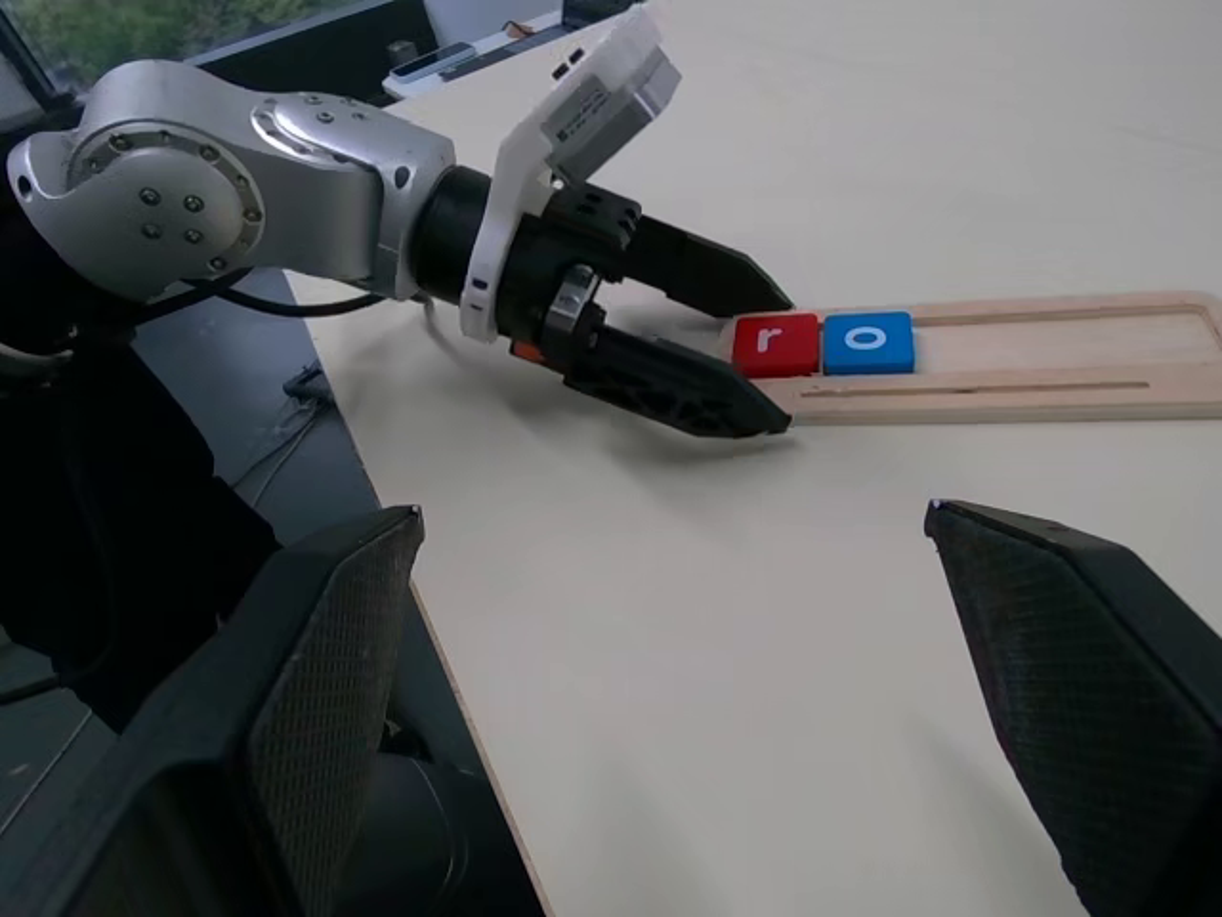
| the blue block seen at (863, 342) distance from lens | 28.8 centimetres |
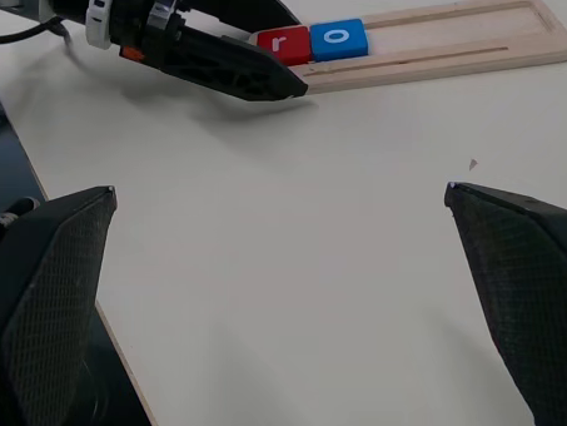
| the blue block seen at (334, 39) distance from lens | 29.6 centimetres |
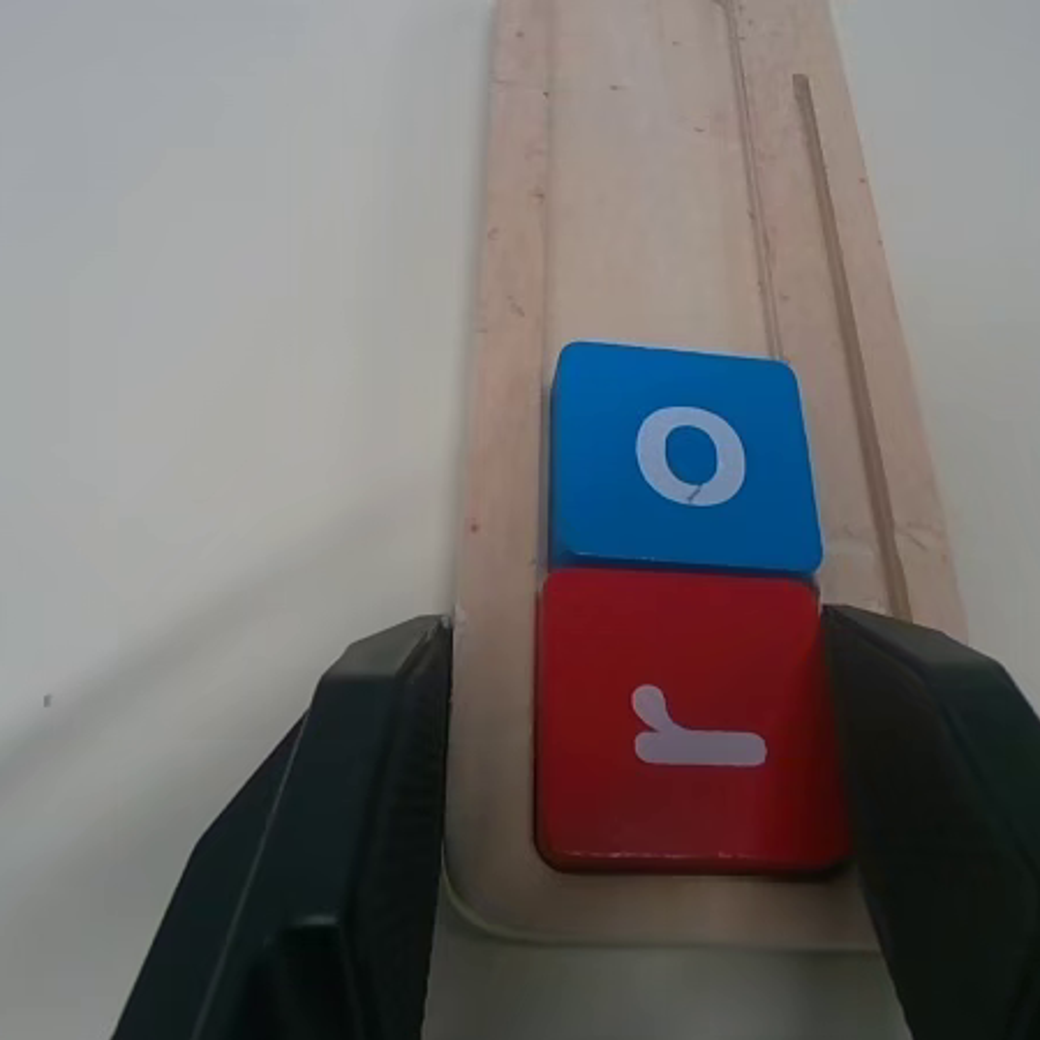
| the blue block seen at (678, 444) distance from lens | 11.4 centimetres |
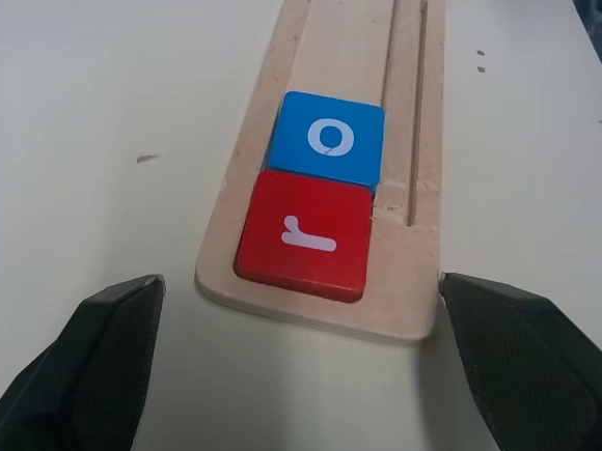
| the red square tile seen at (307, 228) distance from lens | 10.7 centimetres |
